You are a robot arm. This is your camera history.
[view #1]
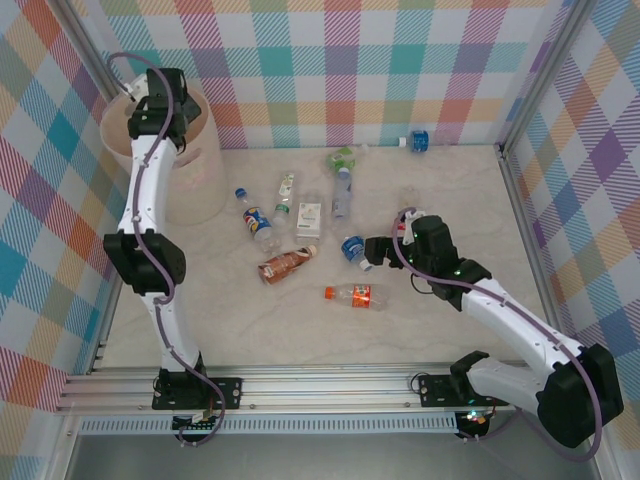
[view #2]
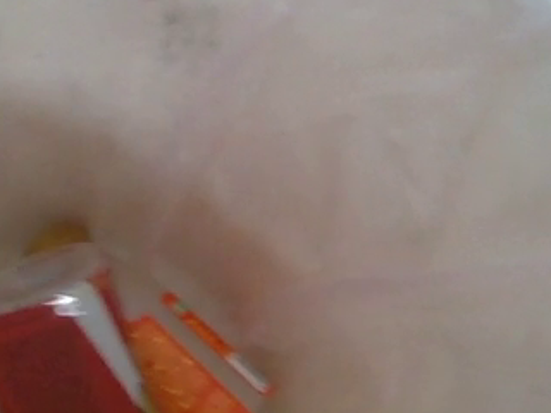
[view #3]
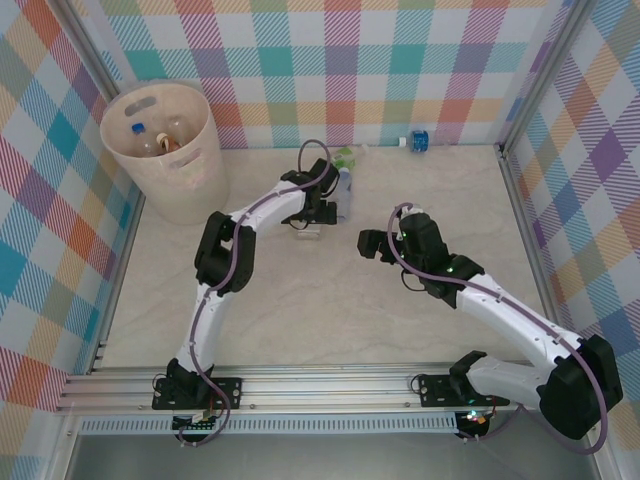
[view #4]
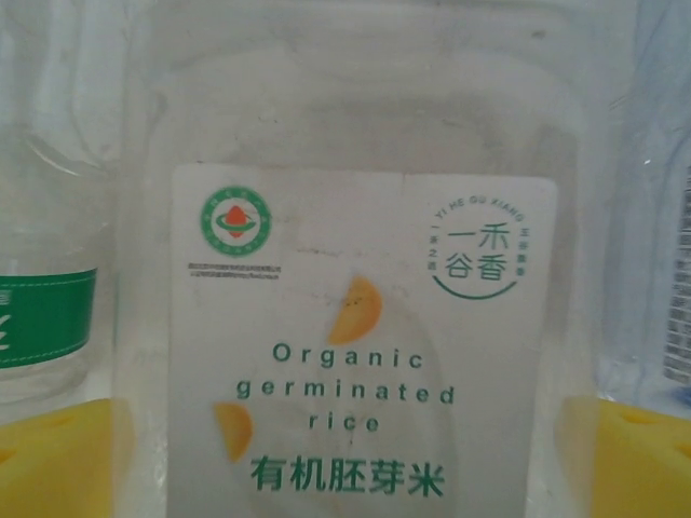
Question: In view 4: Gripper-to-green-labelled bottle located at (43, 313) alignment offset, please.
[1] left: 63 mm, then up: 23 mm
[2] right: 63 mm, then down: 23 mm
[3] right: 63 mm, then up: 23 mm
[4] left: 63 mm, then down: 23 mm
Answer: [1]

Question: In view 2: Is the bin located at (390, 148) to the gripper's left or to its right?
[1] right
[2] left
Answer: [1]

